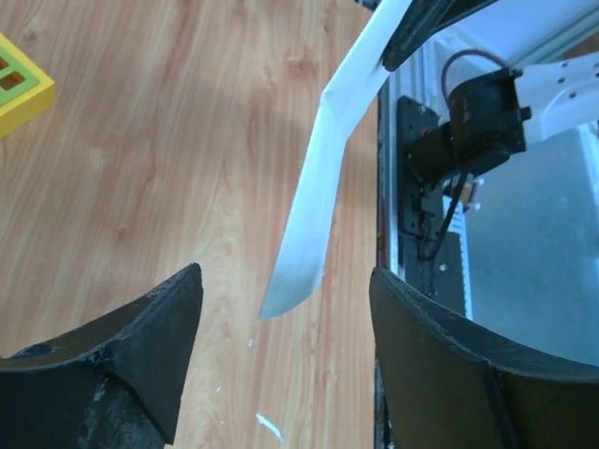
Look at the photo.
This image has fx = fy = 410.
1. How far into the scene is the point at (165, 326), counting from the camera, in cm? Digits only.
10.1
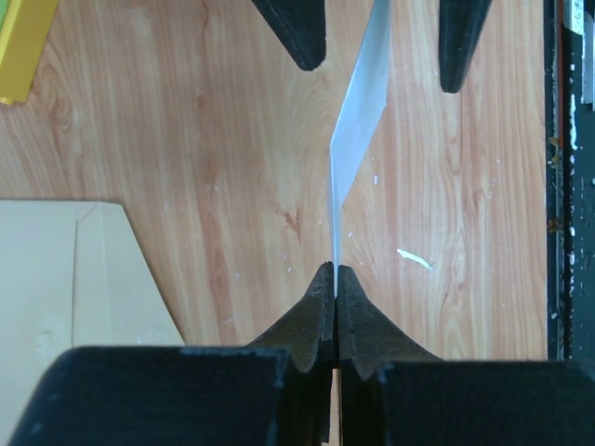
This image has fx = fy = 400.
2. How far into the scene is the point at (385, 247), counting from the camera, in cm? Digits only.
31.2
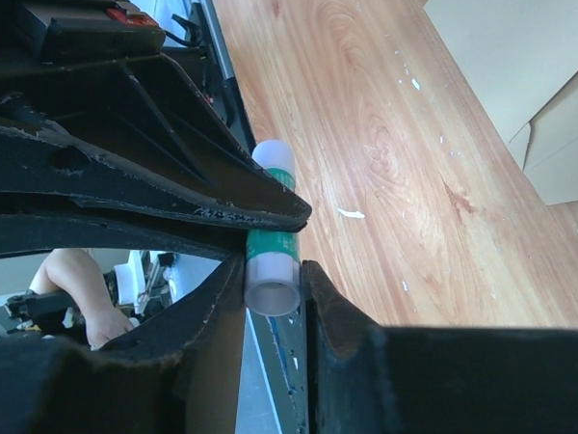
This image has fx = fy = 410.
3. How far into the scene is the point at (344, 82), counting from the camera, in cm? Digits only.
30.2
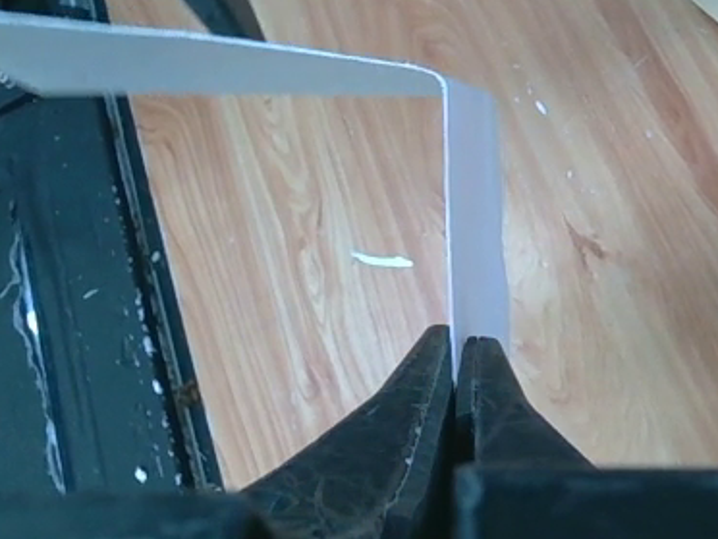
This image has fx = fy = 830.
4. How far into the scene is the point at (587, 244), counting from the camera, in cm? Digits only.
36.4
